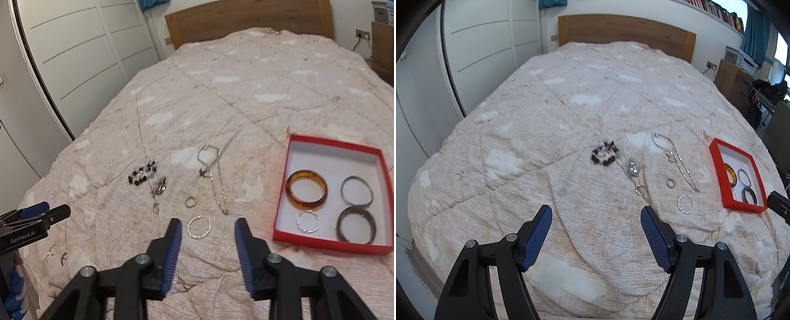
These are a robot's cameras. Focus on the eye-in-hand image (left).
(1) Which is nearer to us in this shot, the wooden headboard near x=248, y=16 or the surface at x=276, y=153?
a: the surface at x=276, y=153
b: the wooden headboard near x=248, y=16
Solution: a
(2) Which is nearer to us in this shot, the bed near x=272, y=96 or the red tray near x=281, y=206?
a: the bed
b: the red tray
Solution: b
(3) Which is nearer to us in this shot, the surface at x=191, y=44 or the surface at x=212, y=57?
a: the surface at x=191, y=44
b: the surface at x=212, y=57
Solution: b
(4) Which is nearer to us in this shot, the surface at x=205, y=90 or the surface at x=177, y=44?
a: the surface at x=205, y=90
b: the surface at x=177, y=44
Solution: a
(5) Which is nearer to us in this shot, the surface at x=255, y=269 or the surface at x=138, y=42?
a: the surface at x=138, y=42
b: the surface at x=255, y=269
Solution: b
